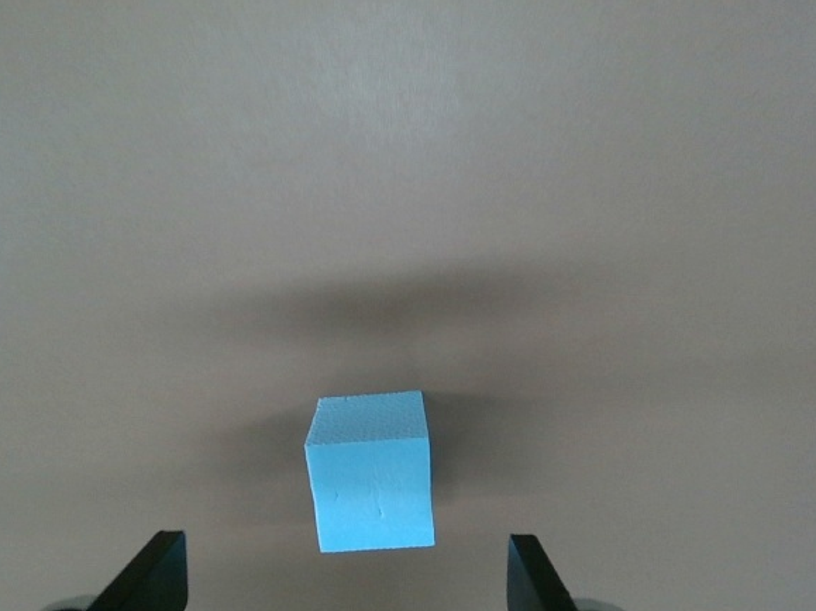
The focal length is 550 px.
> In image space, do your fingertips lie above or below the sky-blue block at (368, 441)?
below
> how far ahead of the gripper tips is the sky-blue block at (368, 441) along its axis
9.0 centimeters
